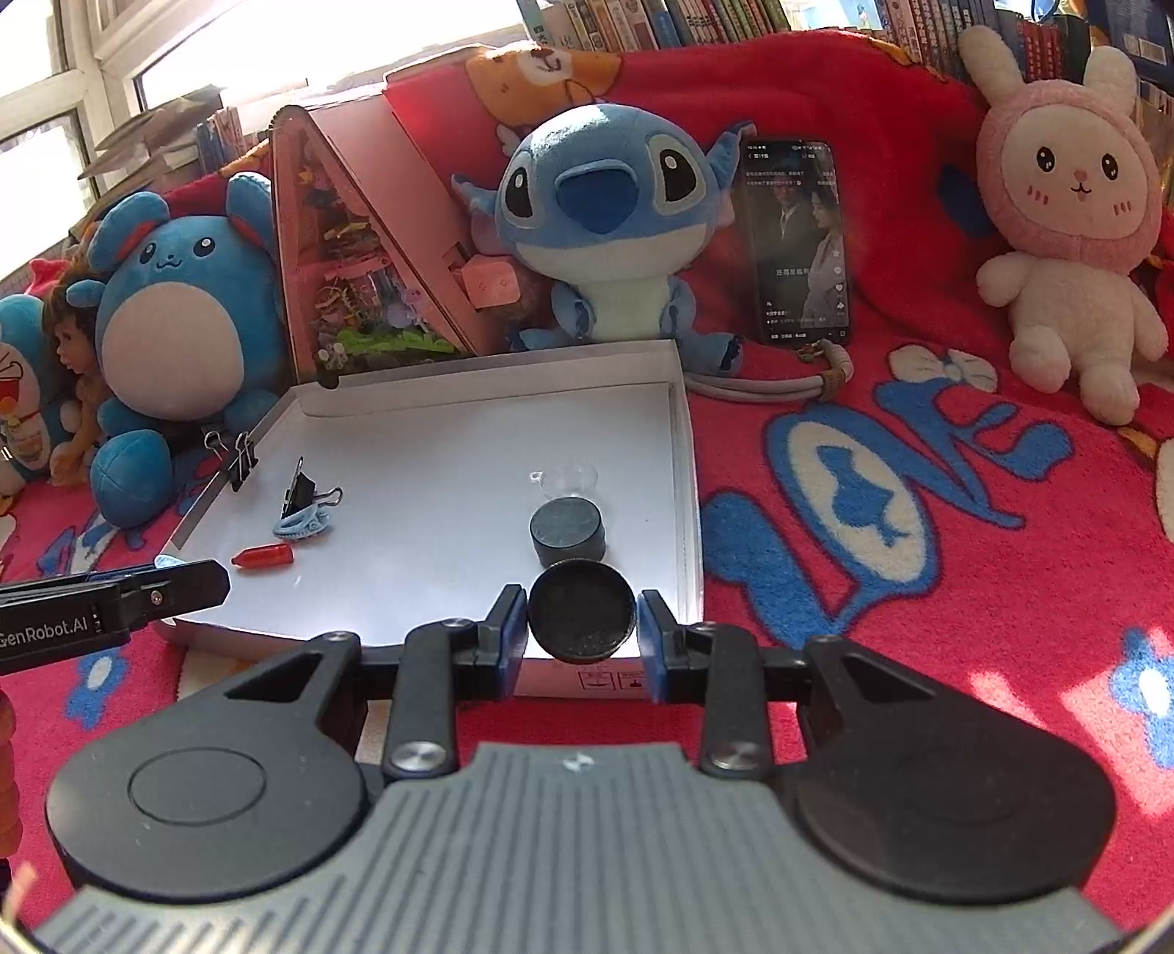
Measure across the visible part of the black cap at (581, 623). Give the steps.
Actual size ≈ 2.9 cm
Endpoints: (581, 559), (581, 664)
Apparent size = 664 - 559 = 105 px
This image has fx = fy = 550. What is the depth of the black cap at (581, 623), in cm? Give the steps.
Distance = focal length × actual size / apparent size = 550 × 2.9 / 105 = 15.2 cm
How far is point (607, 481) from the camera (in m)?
0.296
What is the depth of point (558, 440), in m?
0.329
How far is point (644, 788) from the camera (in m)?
0.052
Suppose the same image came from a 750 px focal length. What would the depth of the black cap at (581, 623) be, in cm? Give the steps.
Distance = focal length × actual size / apparent size = 750 × 2.9 / 105 = 20.7 cm
